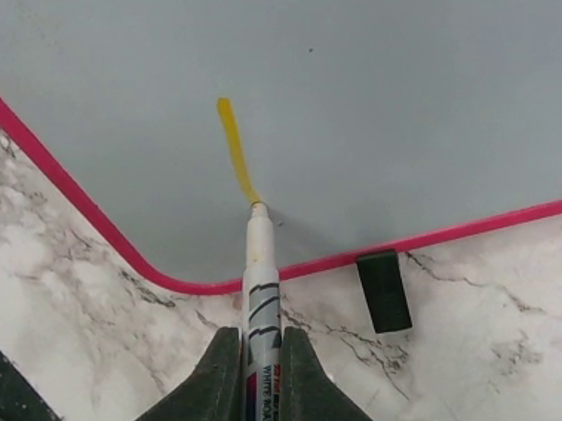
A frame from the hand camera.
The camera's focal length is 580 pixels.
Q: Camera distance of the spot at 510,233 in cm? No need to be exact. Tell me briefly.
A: Somewhere near 21cm.
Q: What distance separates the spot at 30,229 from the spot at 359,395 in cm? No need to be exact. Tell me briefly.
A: Around 17cm, point to point.
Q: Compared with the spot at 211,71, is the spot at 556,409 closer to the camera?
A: nope
